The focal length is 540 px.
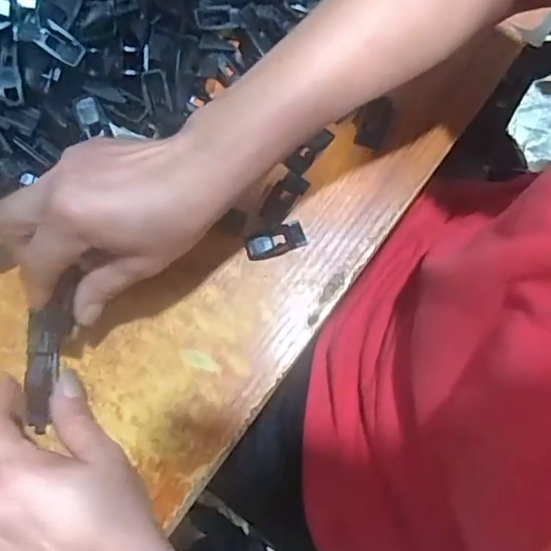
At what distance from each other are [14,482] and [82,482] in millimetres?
33

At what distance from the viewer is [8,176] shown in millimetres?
366

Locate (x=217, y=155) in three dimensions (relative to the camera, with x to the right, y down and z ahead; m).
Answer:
(-0.030, -0.063, 0.278)

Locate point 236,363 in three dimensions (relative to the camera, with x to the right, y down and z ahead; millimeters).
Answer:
(-26, 58, 369)

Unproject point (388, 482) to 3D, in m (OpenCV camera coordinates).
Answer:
(0.080, 0.145, 0.394)

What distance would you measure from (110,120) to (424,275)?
24.7 cm

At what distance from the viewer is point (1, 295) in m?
0.376

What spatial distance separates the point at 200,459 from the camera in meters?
0.353

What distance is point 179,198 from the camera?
0.914 ft

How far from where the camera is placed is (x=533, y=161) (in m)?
0.549

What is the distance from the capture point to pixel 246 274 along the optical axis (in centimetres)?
37.6

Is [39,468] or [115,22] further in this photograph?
[115,22]

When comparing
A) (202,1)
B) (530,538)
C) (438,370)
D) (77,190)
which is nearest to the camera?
(530,538)

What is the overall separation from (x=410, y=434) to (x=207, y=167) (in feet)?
0.738

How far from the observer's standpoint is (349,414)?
1.417ft

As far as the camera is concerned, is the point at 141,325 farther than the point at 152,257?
Yes

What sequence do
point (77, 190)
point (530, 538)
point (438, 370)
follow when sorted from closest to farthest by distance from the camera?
point (530, 538), point (77, 190), point (438, 370)

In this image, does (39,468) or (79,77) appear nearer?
(39,468)

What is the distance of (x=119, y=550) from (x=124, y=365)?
118 mm

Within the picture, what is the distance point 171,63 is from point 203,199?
0.163 metres

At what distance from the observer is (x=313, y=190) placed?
0.394m

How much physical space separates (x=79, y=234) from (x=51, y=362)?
0.399 ft

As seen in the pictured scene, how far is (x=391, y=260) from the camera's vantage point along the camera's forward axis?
47.1 cm
